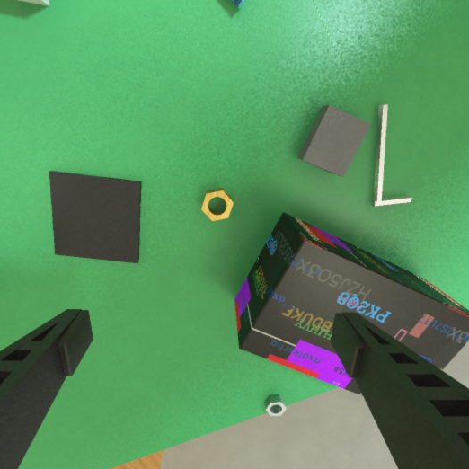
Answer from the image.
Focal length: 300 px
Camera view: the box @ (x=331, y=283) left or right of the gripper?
Right
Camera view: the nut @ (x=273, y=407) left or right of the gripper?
Right
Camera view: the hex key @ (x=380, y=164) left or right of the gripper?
Right
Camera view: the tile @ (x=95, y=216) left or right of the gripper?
Left
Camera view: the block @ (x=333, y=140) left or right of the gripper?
Right
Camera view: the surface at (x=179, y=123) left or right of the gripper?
Left
